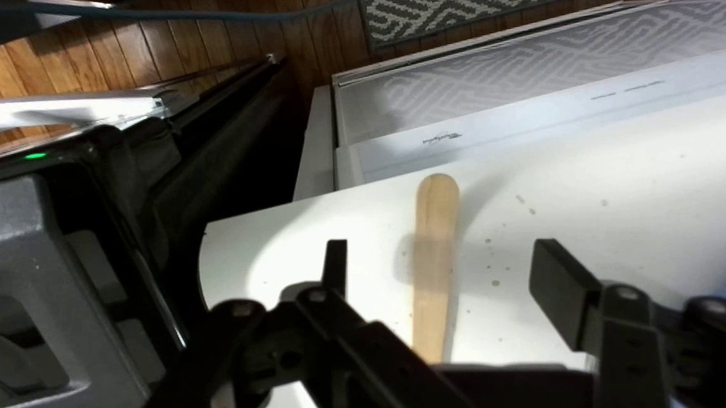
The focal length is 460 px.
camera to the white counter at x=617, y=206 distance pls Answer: The camera is 18.6 centimeters from the white counter at x=617, y=206.
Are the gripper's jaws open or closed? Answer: The gripper's jaws are open, with a wide gap between them.
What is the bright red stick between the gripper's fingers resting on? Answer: The stick is a light tan wood colour rather than bright red, and it is resting on a white surface.
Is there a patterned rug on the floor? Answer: Yes, part of a rug with a grey and white pattern is visible on the floor.
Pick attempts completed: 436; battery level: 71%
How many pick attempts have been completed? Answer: 436 pick attempts have been completed.
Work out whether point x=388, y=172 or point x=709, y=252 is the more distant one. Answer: Probably point x=388, y=172.
